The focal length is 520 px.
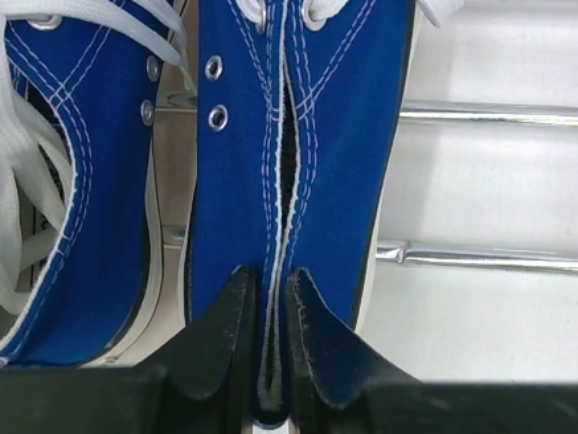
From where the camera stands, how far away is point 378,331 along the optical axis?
21.4 cm

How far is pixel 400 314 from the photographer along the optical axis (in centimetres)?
21.5

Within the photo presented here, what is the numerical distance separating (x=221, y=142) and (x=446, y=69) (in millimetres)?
132

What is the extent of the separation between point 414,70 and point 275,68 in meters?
0.112

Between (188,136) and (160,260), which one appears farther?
(188,136)

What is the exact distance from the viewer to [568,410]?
33 mm

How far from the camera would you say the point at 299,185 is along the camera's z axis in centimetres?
14.3

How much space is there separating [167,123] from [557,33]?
0.609ft

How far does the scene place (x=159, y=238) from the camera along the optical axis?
203mm

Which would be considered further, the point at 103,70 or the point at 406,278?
the point at 406,278

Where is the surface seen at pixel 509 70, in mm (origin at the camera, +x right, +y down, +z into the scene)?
(101, -67, 239)

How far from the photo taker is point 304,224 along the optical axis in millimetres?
142

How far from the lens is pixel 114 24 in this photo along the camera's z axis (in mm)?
158

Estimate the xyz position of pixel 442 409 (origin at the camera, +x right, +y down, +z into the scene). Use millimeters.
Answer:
(10, 12, 33)

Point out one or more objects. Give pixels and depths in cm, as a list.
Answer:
- blue sneaker (340, 121): 15.4 cm

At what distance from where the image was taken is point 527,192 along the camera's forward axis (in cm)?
22.5

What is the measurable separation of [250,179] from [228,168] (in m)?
0.010
